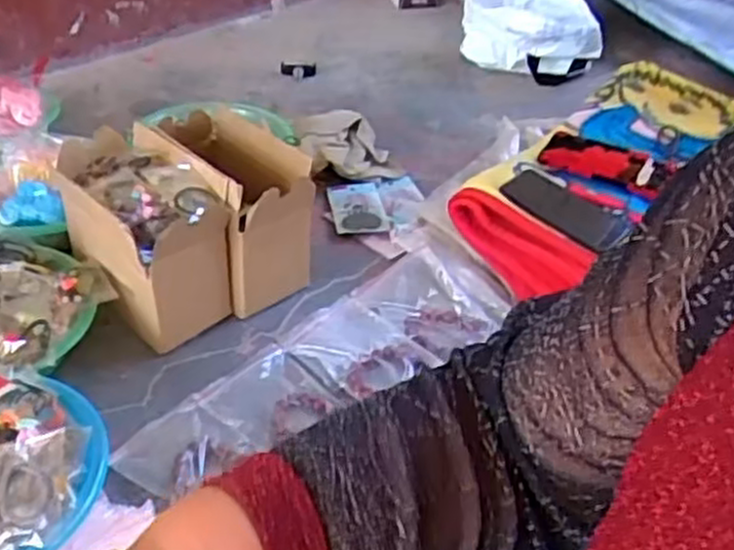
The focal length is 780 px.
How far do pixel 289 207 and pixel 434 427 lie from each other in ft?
1.747

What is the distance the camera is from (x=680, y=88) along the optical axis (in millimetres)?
1231

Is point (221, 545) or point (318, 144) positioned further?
point (318, 144)

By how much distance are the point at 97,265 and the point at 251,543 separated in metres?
0.642

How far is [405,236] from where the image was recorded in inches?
40.18

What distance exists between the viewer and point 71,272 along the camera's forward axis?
0.884 metres

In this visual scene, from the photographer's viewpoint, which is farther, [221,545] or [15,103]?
[15,103]

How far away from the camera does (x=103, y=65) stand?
5.100 feet

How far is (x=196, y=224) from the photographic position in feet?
2.723

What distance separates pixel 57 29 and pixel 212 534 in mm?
1424

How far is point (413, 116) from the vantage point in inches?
55.55

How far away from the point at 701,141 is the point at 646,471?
993mm

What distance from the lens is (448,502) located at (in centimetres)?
36.8

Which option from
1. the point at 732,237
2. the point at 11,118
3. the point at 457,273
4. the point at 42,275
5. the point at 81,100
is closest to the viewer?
the point at 732,237

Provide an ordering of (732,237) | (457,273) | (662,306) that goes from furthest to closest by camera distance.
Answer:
(457,273) → (662,306) → (732,237)

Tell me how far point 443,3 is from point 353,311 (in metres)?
1.289

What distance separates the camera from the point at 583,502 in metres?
0.388

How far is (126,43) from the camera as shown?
63.23 inches

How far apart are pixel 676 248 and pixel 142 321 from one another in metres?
0.695

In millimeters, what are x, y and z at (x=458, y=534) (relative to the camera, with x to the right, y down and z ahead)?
(44, 125, 379)

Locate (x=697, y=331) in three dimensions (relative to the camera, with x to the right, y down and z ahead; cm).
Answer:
(11.5, 1.9, 27.3)

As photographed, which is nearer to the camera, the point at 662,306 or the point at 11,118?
the point at 662,306

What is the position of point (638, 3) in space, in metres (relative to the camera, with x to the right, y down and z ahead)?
(0.607, -0.607, 1.730)
